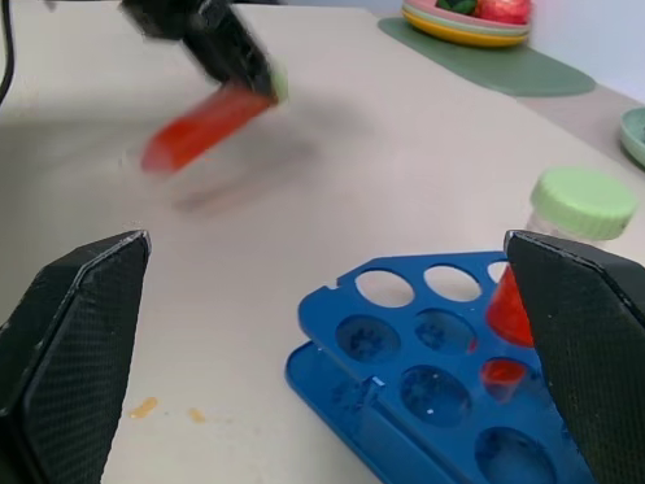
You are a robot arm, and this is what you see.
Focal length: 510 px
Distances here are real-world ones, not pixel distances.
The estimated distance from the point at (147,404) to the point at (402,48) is 0.633 m.
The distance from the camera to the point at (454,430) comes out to 0.189 m.
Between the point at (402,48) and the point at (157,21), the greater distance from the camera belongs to the point at (402,48).
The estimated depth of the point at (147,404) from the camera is 0.227 m.
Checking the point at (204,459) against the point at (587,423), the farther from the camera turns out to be the point at (204,459).
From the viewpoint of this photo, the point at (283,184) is 0.375 m away.
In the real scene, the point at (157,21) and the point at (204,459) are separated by 0.235 m, point to point.
